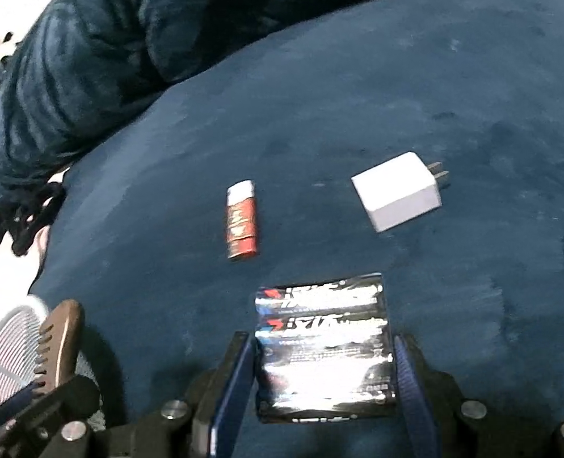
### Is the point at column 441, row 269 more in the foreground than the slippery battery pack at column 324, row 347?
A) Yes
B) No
B

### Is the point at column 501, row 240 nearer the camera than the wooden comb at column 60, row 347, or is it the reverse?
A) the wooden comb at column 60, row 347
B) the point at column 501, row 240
A

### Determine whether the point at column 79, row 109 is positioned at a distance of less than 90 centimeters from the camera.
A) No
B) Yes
B

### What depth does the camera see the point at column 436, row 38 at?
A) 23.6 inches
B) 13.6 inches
B

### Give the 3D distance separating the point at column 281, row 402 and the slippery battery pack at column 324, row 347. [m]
0.024 meters

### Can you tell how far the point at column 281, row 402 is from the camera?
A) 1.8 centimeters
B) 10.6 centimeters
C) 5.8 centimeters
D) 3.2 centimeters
B

